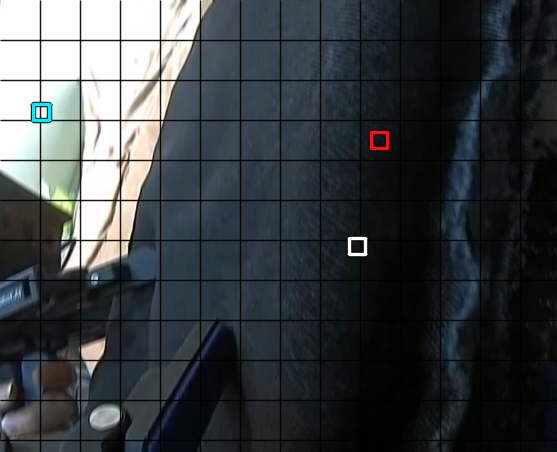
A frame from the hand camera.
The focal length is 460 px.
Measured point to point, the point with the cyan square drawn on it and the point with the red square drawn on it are 40.4 in apart.
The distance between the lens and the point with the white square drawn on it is 3.3 in.
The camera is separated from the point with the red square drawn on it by 3.3 in.
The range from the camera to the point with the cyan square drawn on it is 35.9 in.
